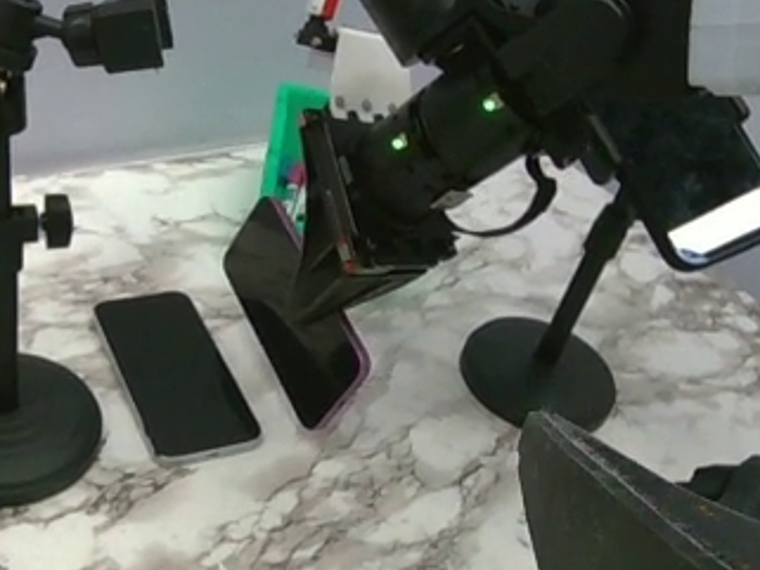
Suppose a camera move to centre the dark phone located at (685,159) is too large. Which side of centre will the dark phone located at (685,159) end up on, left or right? Left
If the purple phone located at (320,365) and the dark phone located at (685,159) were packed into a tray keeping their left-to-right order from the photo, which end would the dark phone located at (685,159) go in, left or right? Right
